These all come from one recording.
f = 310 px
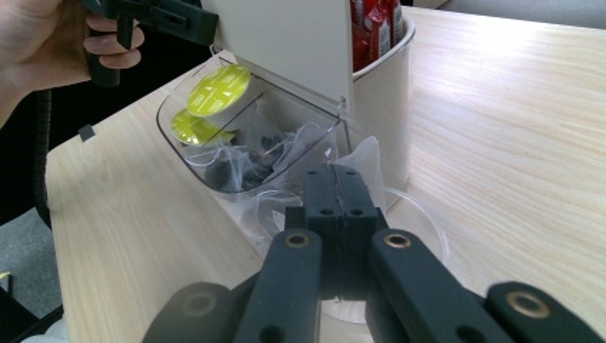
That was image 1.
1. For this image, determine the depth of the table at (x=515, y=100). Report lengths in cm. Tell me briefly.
Depth: 30.5 centimeters.
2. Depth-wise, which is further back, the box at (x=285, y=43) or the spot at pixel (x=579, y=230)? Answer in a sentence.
The spot at pixel (x=579, y=230) is farther.
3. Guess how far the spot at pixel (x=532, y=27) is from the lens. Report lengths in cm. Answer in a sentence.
Its depth is about 38.2 centimeters.
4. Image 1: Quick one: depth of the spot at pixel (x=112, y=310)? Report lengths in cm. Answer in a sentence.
I'd estimate 25.6 centimeters.
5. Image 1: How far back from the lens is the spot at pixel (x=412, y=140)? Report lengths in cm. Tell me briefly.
About 30.2 centimeters.
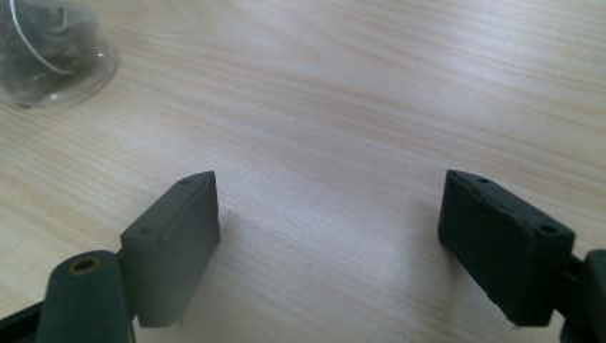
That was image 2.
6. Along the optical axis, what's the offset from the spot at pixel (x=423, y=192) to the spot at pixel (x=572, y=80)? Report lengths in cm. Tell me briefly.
By about 2.6 centimeters.
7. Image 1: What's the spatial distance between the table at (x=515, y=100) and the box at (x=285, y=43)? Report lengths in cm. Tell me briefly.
Estimated: 25.8 centimeters.
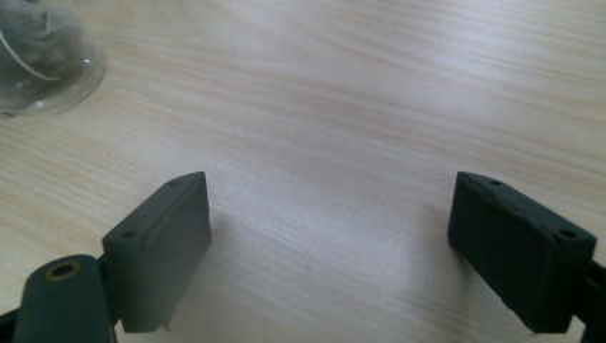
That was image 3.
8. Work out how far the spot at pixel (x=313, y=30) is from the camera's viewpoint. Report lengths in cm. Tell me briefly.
Looks like 16.2 centimeters.
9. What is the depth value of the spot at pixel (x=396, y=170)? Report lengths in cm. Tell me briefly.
Roughly 12.3 centimeters from the viewpoint.
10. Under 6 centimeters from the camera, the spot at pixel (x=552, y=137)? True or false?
false
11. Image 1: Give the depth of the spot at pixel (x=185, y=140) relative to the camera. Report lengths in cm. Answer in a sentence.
I'd estimate 23.4 centimeters.
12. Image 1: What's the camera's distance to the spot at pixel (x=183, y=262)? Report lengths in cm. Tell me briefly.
27.1 centimeters.
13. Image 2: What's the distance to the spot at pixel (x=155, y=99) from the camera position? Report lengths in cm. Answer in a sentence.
It's roughly 14.2 centimeters from the lens.
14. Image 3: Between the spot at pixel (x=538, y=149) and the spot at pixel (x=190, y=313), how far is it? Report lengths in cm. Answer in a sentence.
That's roughly 14.7 centimeters.
